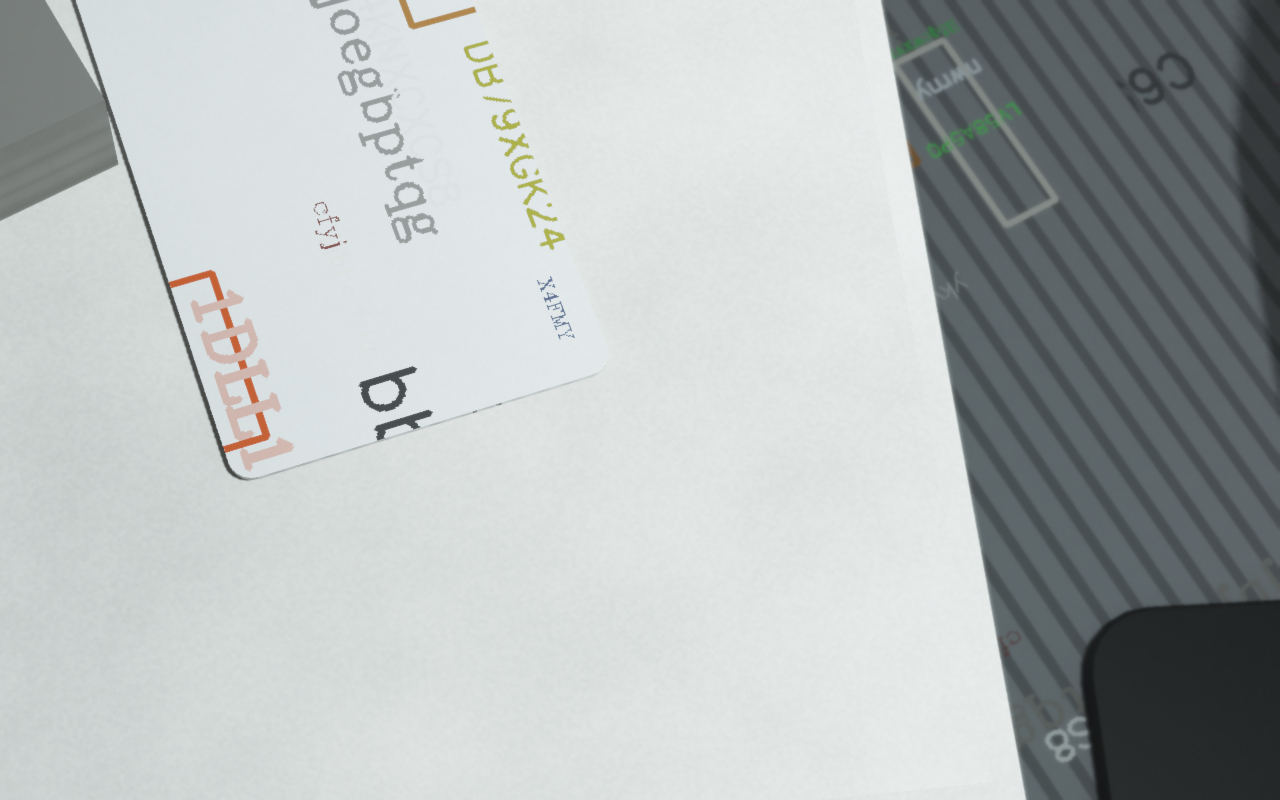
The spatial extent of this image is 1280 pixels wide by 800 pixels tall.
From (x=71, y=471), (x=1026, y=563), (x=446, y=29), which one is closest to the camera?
(x=71, y=471)

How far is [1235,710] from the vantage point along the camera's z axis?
0.922 metres

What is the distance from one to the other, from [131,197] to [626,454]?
7.8 centimetres

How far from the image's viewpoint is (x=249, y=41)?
38.5 centimetres

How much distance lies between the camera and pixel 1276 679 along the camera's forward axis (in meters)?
0.927

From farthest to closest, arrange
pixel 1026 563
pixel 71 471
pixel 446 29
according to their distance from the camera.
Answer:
pixel 1026 563 → pixel 446 29 → pixel 71 471

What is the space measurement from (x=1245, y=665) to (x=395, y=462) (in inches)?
24.44

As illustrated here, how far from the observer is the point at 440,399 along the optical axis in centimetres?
36.6

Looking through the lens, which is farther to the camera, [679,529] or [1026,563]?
[1026,563]

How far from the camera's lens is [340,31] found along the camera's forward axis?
38.7 centimetres

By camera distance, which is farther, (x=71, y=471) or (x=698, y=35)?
(x=698, y=35)

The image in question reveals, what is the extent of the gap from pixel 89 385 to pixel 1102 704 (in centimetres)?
61.1

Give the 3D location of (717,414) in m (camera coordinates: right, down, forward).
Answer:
(0.011, 0.002, 0.369)

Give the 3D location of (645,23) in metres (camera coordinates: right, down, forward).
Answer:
(0.001, -0.055, 0.392)

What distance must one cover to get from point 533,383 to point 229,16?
7.1 cm

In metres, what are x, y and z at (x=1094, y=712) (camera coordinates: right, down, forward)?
(0.155, 0.107, 0.919)

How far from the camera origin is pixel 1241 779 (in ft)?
2.994

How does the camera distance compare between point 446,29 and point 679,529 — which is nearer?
point 679,529

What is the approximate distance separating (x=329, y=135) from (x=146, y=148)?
0.084ft

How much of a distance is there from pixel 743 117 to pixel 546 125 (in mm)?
28

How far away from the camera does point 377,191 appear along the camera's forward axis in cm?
37.7

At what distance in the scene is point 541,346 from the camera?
1.215 feet

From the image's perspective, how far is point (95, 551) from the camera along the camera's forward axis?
35.5 centimetres
